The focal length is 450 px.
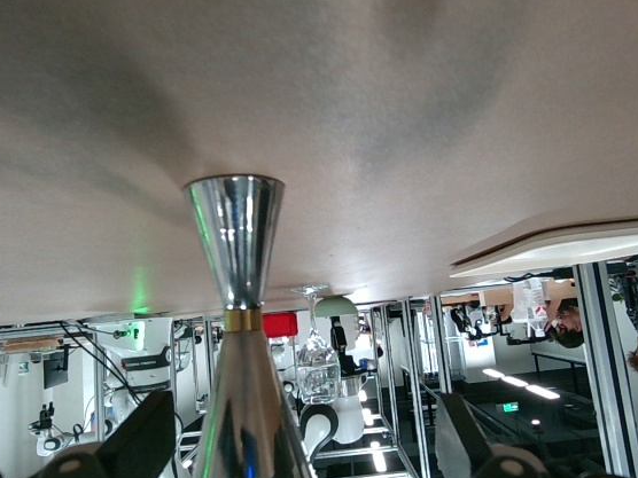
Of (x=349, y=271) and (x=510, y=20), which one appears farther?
(x=349, y=271)

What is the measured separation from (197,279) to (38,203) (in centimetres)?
31.7

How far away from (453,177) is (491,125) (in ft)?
0.176

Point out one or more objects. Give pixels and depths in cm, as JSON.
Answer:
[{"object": "jigger", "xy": [244, 406], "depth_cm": 15.3}]

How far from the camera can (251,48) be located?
0.090m

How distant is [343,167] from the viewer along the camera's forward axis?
16.7 centimetres

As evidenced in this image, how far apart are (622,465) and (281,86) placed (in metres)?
0.846

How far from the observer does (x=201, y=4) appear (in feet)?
0.249

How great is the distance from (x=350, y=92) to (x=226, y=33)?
3.6 cm

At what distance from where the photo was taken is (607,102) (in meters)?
0.128

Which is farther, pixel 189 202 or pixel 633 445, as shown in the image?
pixel 633 445

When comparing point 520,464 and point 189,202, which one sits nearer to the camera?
point 520,464

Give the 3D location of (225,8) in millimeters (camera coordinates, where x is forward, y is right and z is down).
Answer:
(78, -16, -40)

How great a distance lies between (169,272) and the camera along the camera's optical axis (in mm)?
408

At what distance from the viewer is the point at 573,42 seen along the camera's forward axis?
0.096 m

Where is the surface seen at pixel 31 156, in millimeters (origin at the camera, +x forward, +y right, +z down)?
(130, -83, -24)

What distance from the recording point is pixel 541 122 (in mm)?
138

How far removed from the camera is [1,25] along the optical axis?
7.8 centimetres
